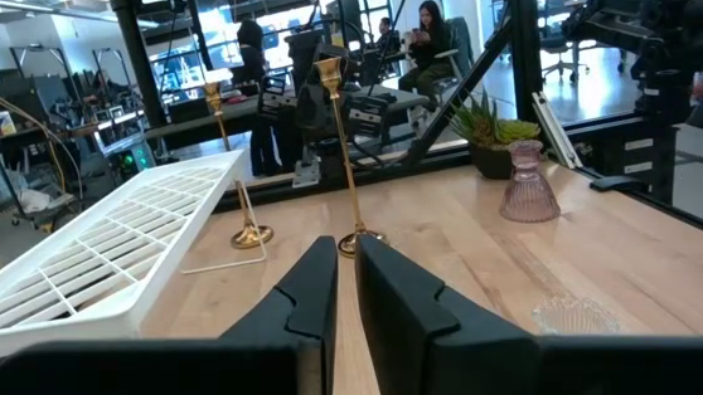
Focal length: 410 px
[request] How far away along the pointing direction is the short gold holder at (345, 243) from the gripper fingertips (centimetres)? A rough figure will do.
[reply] Approximately 39 cm.
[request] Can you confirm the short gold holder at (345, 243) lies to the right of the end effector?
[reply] Yes.
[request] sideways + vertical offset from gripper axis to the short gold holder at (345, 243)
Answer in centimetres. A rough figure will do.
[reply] Right 5 cm / down 21 cm.
